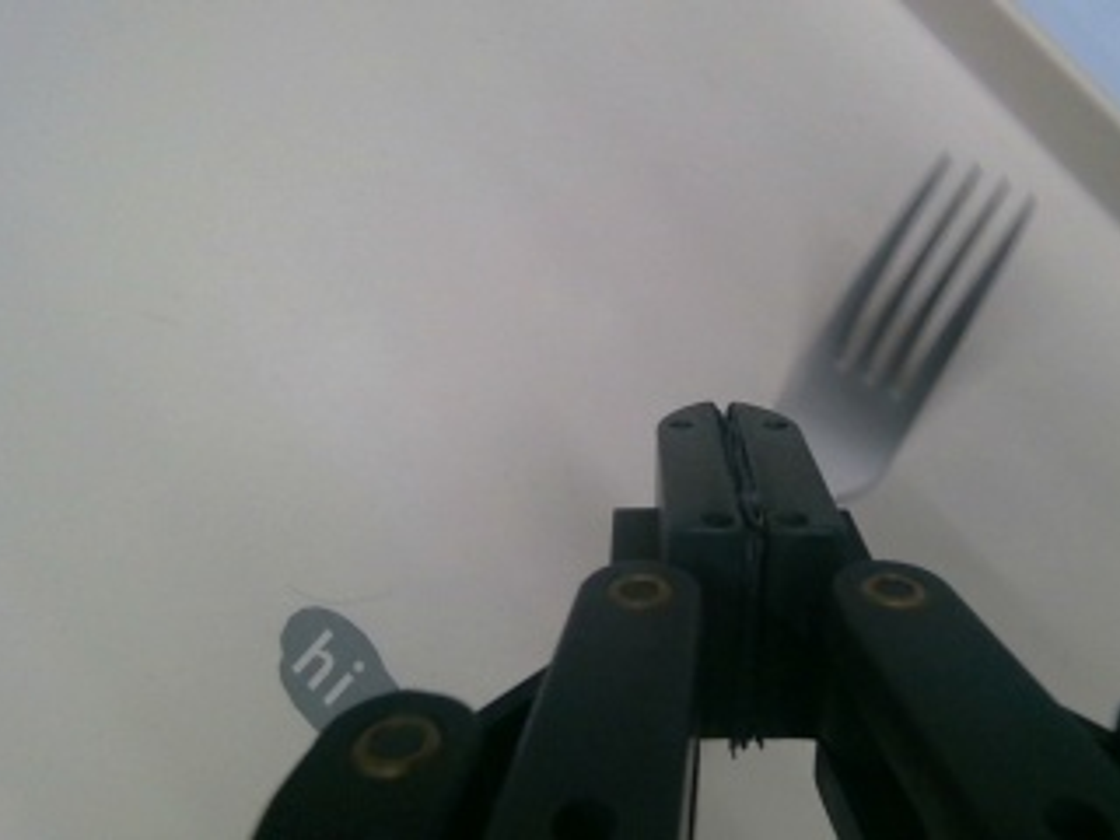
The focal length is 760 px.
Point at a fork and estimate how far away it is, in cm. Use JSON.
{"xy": [866, 376], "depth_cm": 14.8}
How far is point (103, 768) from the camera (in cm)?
14.6
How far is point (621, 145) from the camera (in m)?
0.158
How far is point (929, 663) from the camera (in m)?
0.060
